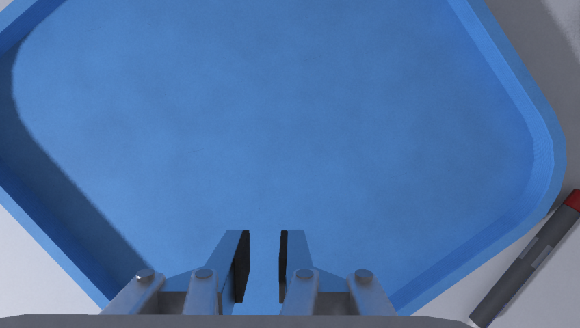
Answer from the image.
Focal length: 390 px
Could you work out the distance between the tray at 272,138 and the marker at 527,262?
18.7 centimetres
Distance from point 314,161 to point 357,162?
2.7 centimetres
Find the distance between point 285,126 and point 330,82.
3.9 centimetres
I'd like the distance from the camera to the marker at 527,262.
25.5 centimetres
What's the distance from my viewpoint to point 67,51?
23.1 centimetres
